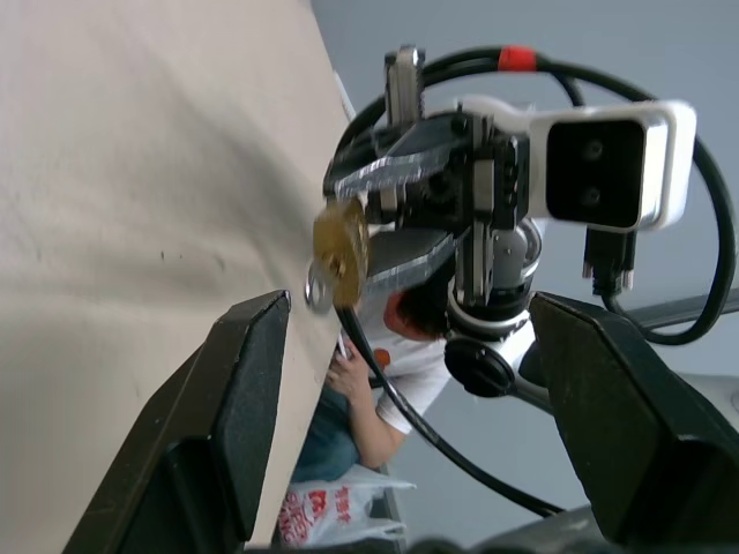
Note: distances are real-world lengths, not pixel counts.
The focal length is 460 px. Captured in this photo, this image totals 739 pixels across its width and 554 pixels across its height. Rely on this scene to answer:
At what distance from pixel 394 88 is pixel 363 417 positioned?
0.83 metres

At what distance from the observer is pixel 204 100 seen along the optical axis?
0.24m

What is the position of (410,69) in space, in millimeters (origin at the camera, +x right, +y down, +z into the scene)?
(14, -74, 161)

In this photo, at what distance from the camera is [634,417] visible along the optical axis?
6.6 centimetres

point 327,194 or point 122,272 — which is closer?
point 327,194

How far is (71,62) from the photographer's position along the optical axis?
6.19 inches

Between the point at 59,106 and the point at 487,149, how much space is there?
0.14 metres

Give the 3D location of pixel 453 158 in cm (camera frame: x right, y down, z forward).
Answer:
(3.0, -4.3, 16.5)

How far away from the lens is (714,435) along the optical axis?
0.06m

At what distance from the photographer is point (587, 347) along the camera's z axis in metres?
0.08

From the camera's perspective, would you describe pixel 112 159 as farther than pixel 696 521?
Yes

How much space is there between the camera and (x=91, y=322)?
13.8 cm

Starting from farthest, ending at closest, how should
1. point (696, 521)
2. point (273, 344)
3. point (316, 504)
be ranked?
point (316, 504)
point (273, 344)
point (696, 521)

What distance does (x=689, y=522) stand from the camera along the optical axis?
0.204ft

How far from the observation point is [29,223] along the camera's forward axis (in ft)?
0.41

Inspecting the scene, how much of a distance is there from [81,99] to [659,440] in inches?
7.49

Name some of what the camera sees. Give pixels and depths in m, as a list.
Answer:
- padlock [342,248]: 0.109 m
